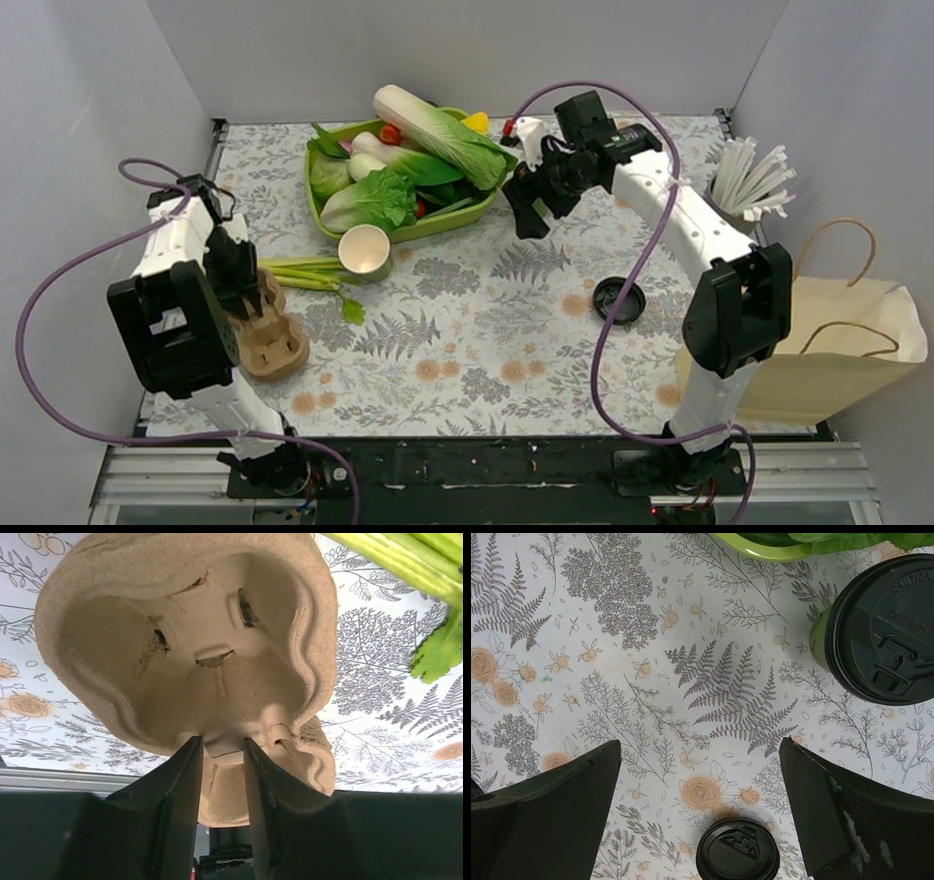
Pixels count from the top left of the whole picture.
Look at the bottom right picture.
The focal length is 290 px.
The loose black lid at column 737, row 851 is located 23.0 centimetres from the end effector's fingertips.
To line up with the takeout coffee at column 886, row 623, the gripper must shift right.
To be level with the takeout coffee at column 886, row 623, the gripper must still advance 6.3 centimetres.
